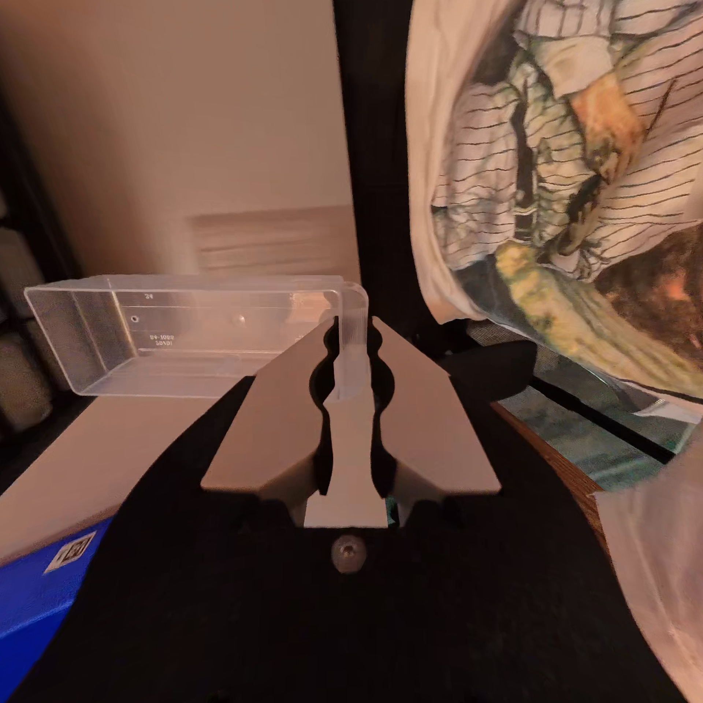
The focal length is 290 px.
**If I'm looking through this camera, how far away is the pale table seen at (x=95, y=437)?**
Approx. 30.1 cm

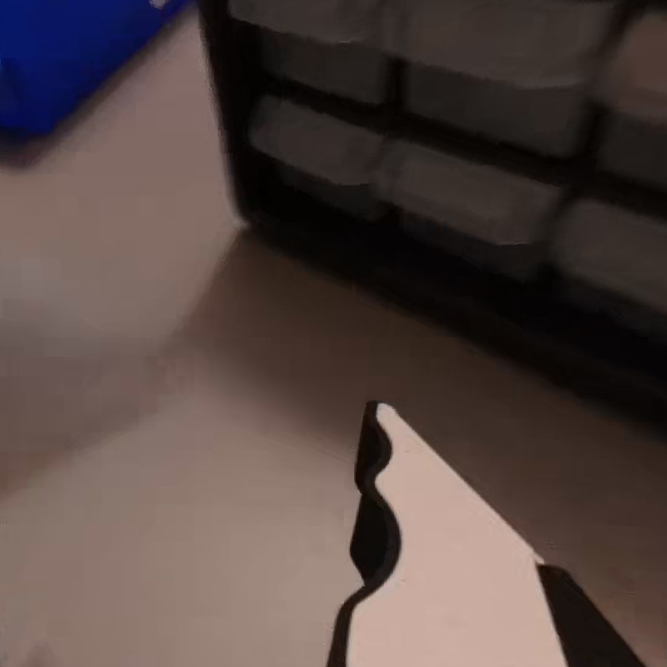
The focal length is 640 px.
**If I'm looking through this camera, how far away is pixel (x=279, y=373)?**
Approx. 24.8 cm

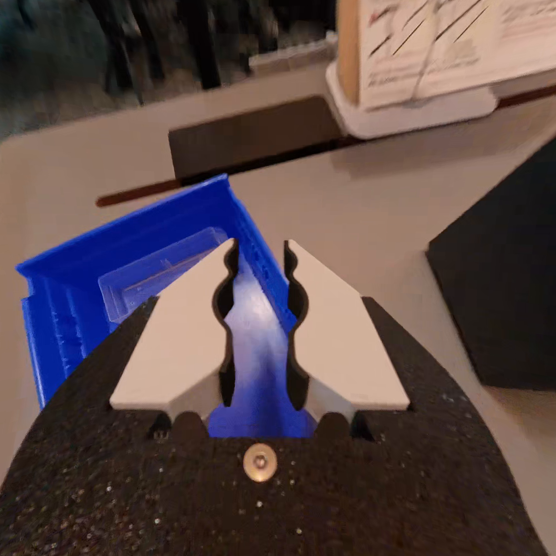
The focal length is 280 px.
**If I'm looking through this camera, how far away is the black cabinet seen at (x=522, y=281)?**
Approx. 23.1 cm

